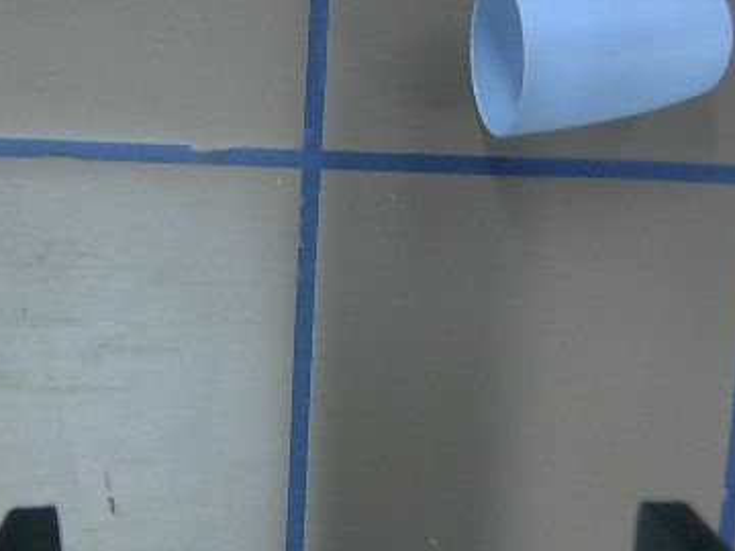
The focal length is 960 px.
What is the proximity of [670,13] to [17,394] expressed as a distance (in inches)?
14.81

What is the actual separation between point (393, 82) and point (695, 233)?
0.586ft

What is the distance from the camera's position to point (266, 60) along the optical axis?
0.489m

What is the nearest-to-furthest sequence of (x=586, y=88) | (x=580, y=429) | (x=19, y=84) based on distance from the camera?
(x=586, y=88) < (x=19, y=84) < (x=580, y=429)

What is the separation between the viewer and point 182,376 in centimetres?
50.8

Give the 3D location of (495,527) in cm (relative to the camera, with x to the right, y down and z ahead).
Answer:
(7.0, 13.9, 53.5)

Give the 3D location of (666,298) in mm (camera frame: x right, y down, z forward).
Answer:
(158, 13, 526)

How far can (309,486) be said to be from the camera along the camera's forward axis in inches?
20.55

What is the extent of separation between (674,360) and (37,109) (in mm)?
363

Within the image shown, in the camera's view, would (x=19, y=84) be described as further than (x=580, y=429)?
No

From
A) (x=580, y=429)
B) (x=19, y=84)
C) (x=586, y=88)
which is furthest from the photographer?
(x=580, y=429)

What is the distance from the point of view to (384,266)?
509mm

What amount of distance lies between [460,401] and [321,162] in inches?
5.86

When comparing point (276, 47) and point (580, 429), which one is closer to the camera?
point (276, 47)

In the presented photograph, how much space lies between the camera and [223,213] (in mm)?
498

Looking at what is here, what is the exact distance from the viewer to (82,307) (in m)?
0.498

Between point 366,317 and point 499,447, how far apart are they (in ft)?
0.338

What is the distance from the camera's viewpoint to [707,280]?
1.726 feet

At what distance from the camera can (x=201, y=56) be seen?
48.6 cm

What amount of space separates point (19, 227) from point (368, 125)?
0.191m

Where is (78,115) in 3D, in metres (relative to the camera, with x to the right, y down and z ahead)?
(-0.149, -0.083, 0.484)

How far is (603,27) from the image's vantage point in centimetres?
43.3
